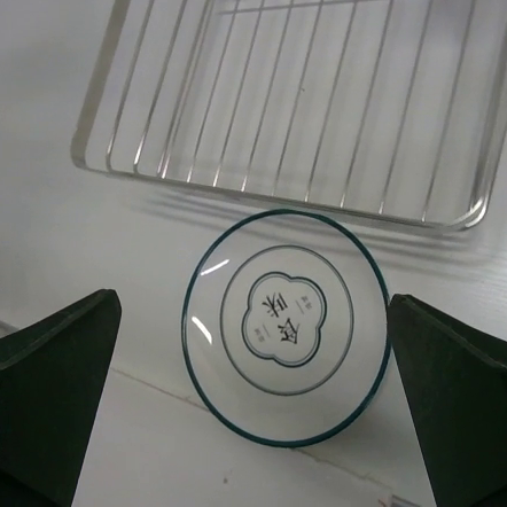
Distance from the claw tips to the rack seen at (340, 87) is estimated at 0.277 m.
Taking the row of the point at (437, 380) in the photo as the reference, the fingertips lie above it.
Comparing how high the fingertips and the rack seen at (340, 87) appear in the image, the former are lower.
